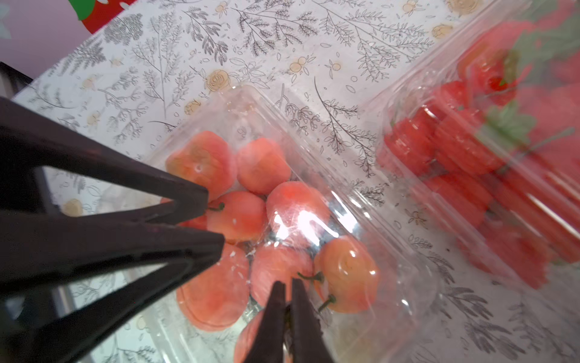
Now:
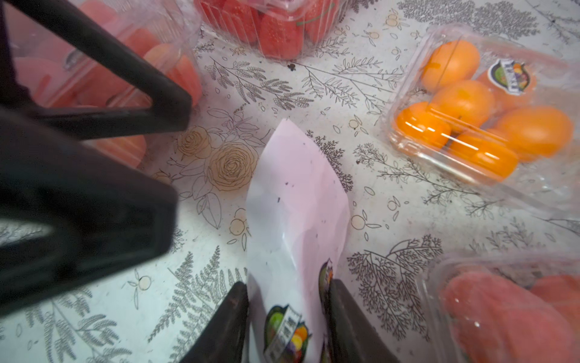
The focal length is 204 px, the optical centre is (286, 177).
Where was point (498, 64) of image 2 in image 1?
out of view
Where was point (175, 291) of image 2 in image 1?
out of view
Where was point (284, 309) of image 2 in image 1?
out of view
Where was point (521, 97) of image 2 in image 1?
out of view
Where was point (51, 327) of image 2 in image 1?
out of view
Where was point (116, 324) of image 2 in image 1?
out of view
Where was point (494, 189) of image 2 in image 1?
out of view
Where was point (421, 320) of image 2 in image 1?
out of view
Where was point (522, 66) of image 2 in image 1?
out of view
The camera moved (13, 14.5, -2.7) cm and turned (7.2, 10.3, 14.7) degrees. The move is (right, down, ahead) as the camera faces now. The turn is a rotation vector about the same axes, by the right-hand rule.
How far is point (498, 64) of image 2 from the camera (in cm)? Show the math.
In image 1: out of view, so can't triangulate
Depth by eye ≈ 12.1 cm
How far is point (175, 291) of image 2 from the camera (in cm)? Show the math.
In image 1: out of view, so can't triangulate
Depth by eye ≈ 12.9 cm
